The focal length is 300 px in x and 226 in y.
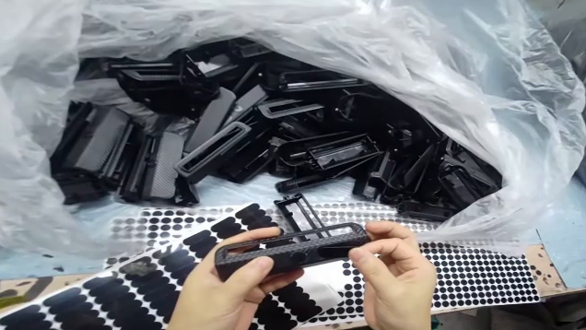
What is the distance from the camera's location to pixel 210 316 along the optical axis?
0.196 metres

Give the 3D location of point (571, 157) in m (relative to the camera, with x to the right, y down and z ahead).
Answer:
(0.472, -0.028, 0.456)

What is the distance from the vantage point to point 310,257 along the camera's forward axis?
22.3 cm

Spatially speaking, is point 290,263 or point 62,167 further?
point 62,167

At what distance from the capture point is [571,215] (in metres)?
0.498

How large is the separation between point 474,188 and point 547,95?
24.3 cm

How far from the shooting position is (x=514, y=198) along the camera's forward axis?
414mm

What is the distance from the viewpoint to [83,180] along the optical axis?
1.449 feet

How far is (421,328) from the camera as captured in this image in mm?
182

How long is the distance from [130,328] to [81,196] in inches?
9.05

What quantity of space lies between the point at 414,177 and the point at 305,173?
0.557 ft

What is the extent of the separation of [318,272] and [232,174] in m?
0.229

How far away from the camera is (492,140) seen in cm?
46.8

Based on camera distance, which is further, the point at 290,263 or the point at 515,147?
the point at 515,147

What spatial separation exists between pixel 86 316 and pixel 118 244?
0.110 meters

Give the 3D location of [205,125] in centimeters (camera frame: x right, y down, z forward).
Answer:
(-11.3, -6.4, 46.5)

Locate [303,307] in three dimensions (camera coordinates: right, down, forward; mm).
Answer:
(7, 231, 331)

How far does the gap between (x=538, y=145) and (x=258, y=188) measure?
49.6cm

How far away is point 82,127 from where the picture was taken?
1.596 ft

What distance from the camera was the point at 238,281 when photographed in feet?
0.679
